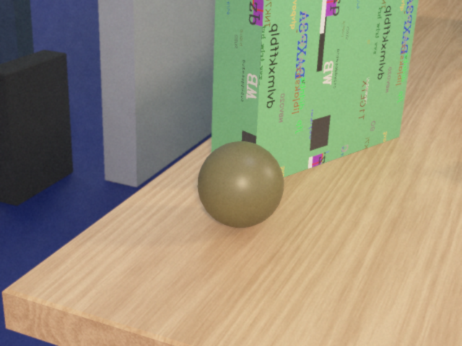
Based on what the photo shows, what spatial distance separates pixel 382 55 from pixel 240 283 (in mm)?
283

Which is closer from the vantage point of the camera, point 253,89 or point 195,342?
point 195,342

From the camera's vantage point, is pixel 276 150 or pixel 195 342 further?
pixel 276 150

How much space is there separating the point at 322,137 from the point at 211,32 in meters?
2.088

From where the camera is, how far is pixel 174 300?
419 mm

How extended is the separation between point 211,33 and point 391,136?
6.648 feet

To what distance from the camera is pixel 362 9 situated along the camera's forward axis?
584mm

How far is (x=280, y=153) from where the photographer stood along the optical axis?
0.574 m

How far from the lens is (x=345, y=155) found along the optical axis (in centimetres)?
63.5

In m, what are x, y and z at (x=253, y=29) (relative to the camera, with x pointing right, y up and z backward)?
(0.017, 0.105, -0.522)

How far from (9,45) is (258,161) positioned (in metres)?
2.894

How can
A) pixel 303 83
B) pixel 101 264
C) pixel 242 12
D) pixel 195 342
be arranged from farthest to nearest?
pixel 303 83
pixel 242 12
pixel 101 264
pixel 195 342

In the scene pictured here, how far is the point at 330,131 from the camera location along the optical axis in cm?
60.9

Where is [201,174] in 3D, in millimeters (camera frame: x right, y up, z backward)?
(-21, -1, -489)

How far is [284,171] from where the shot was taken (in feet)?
1.920

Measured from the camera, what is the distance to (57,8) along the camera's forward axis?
4.983 m

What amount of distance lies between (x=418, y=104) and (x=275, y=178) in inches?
14.15

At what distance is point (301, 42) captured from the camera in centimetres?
54.8

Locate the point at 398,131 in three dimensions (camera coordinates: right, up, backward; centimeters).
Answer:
(15.9, 4.0, -68.0)

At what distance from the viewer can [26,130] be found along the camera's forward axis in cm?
214.3

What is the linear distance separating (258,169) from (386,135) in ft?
0.774

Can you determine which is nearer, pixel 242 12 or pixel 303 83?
pixel 242 12

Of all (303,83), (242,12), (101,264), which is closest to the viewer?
(101,264)
